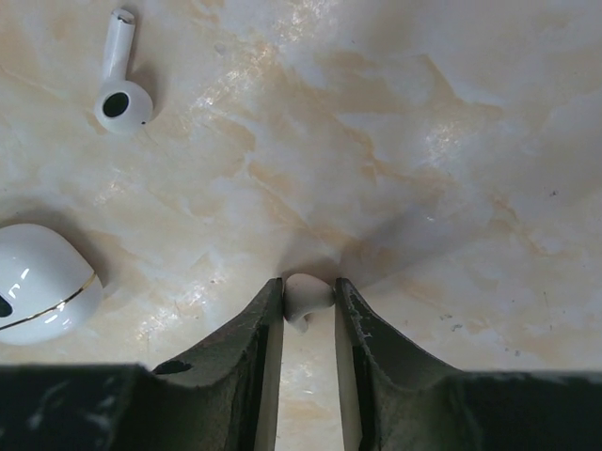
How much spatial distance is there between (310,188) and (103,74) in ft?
0.221

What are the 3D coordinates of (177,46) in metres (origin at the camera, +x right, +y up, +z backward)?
(-0.034, 0.049, -0.113)

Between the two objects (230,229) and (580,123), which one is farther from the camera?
(230,229)

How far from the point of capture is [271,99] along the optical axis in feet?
0.384

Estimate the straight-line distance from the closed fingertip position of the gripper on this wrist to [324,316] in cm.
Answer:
1.8

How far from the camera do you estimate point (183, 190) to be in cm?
13.8

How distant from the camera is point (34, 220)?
0.154m

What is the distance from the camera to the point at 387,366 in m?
0.071

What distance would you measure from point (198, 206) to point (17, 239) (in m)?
0.063

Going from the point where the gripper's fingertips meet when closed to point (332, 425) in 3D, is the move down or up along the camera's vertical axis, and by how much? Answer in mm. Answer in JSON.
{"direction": "down", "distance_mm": 77}

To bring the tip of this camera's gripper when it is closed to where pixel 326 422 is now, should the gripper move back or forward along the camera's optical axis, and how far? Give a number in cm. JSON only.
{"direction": "forward", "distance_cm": 4.8}

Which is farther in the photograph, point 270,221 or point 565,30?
point 270,221

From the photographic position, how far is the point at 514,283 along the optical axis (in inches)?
5.43

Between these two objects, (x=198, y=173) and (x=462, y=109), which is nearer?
(x=462, y=109)

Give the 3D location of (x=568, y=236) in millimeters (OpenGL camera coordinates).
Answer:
(86, -3, -125)

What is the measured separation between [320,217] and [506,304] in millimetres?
75

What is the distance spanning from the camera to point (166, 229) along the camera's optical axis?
0.148 m

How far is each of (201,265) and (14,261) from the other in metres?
0.061

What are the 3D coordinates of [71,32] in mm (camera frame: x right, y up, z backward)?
(-64, 54, -116)

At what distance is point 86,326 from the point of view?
0.601 feet

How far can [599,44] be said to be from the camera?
0.097 meters

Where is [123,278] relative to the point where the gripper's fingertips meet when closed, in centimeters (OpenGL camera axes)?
(-7.4, 0.0, -1.5)

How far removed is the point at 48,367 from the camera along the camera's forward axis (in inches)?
1.36

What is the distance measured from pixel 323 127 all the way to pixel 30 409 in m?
0.101

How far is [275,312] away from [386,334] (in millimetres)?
34
